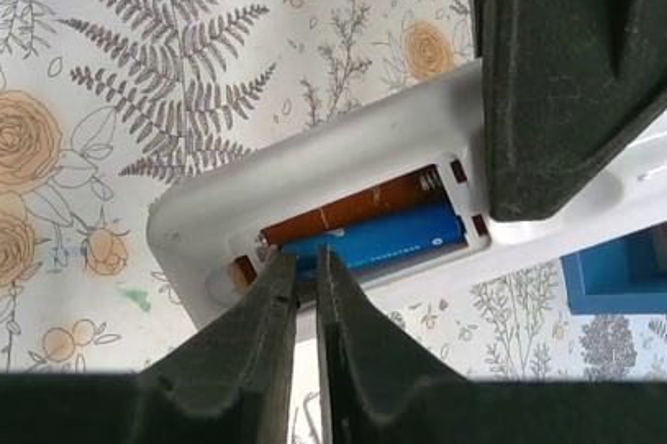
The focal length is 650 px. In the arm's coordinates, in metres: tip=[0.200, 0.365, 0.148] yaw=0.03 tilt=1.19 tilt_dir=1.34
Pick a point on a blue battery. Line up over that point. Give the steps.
Blue battery: pixel (417, 230)
Where the gripper would land: (304, 266)
Offset right in the image ≈ 0.015 m
Offset up in the image ≈ 0.008 m
Image right, in the arm's axes = (cos(yaw), sin(yaw)) = (cos(0.03), sin(0.03)) = (1.000, 0.030)
Image up, in the arm's axes = (-sin(yaw), cos(yaw)) = (-0.030, 1.000)
Move = offset right · image right + offset up · image up = 0.015 · (1.000, 0.030) + 0.008 · (-0.030, 1.000) = (0.015, 0.008) m
Goal = tip + move = (0.200, 0.365) + (0.015, 0.008) = (0.215, 0.373) m
Distance to move = √(0.015² + 0.008²) = 0.017 m
Lined up before moving (within 0.02 m)? 0.017 < 0.02, so yes
